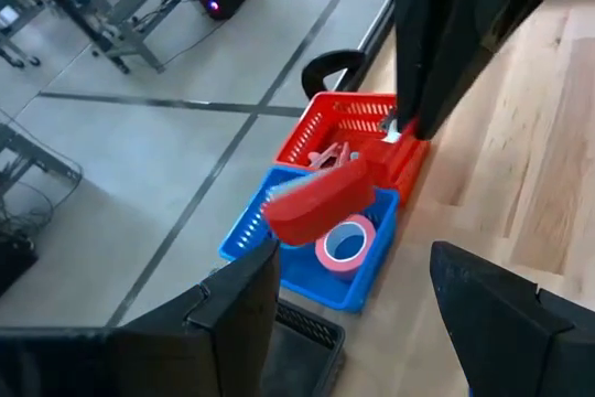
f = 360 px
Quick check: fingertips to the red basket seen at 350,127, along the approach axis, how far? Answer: About 35.8 cm, forward only.
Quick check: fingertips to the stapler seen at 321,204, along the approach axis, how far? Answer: About 1.1 cm, forward only.
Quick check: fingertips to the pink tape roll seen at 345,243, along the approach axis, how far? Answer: About 23.1 cm, forward only.
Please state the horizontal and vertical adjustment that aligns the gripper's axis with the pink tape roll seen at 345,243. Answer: It's 0.9 cm to the right and 10.8 cm down in the gripper's frame.
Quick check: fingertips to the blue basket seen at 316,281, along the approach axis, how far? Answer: About 20.7 cm, forward only.
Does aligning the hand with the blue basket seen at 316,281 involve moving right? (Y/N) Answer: N
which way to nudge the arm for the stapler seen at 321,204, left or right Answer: Pretty sure it's left.
